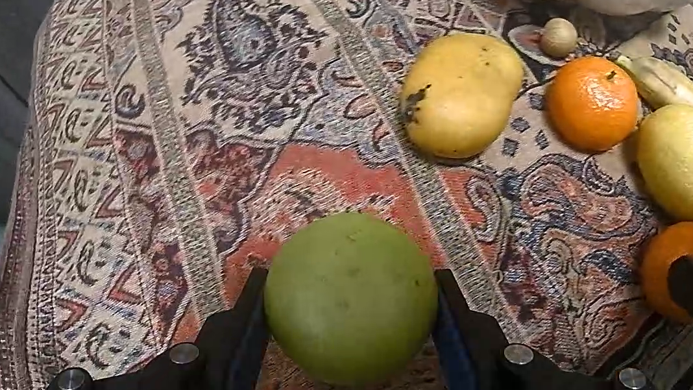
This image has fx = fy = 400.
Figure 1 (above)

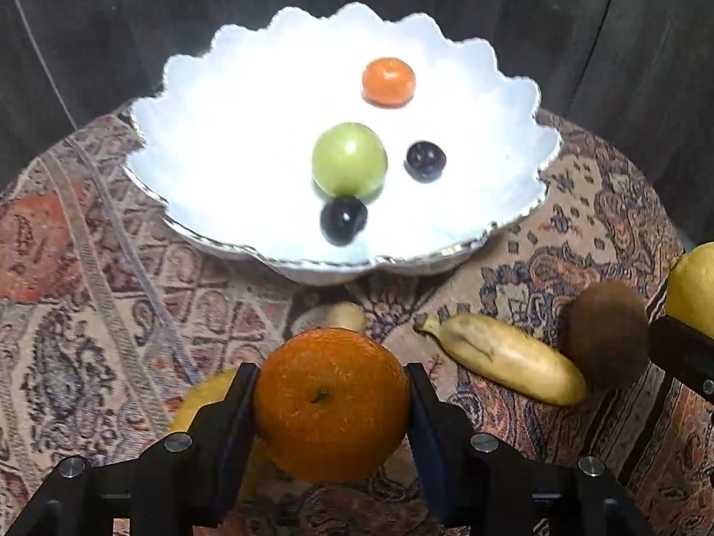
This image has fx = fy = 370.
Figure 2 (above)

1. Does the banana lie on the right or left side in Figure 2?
right
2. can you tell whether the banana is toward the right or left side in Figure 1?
right
